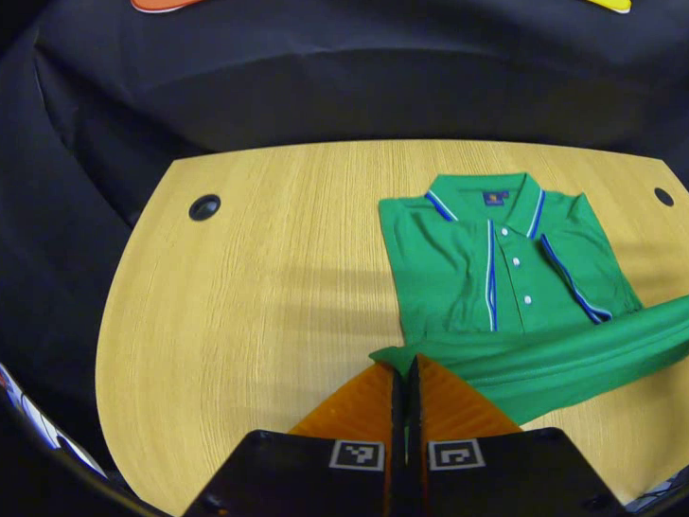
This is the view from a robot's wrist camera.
Prompt: What's the depth of the wooden table at pixel (251, 318) in this frame? I need it in centimetres. Reply in plain English.
Response: From the lens, the wooden table at pixel (251, 318) is about 33.9 cm away.

Prompt: Let me know the depth of the spot at (372, 418). I need it in centimetres. Reply in plain English.
Response: Along the camera's viewing axis, the spot at (372, 418) is 9.5 cm out.

Prompt: camera to the spot at (645, 109) distance pls
I need it in centimetres. Reply in plain English.
Response: Along the camera's viewing axis, the spot at (645, 109) is 25.0 cm out.

Prompt: Is the green polo shirt at pixel (497, 271) more distant from the camera than 20 cm? Return a boolean.
Response: true

Prompt: distance camera the spot at (437, 385)
I need it in centimetres. Reply in plain English.
Response: The spot at (437, 385) has a depth from the camera of 11.5 cm.

Prompt: Range to the spot at (309, 72)? I need it in centimetres. Reply in plain English.
Response: Measured from the camera, the spot at (309, 72) is 32.8 cm away.

